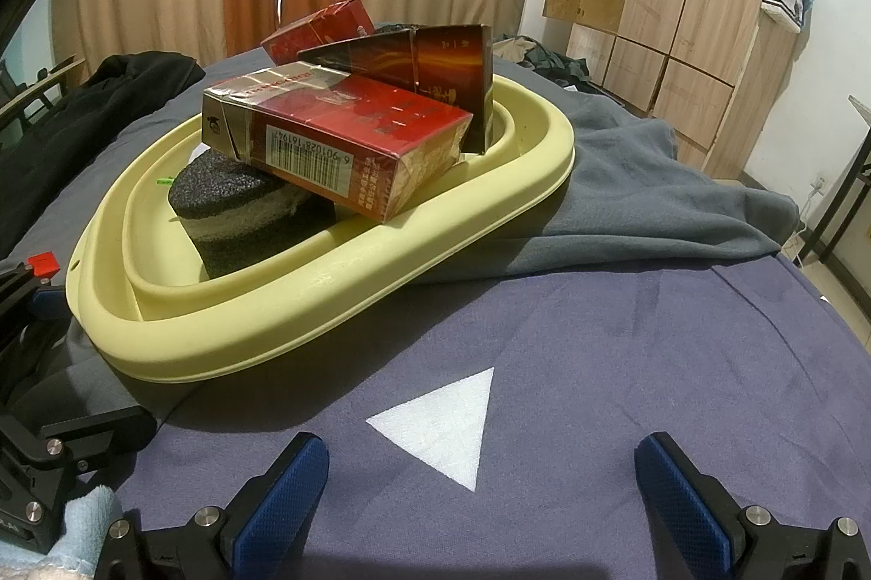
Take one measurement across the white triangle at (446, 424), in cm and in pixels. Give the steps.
Physical span ≈ 3.4 cm
Edges: (379, 413), (483, 430)
Apparent span = √((483 - 379)² + (430 - 413)²) = 105 px
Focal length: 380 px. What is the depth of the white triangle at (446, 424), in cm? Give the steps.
Distance from the camera = focal length · physical span / apparent span = 380 · 3.4 / 105 = 12.3 cm
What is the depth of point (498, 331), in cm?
14.4
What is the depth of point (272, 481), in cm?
7.3
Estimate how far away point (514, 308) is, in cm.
15.3
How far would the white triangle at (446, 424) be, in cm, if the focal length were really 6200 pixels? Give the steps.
Distance from the camera = focal length · physical span / apparent span = 6200 · 3.4 / 105 = 200.8 cm
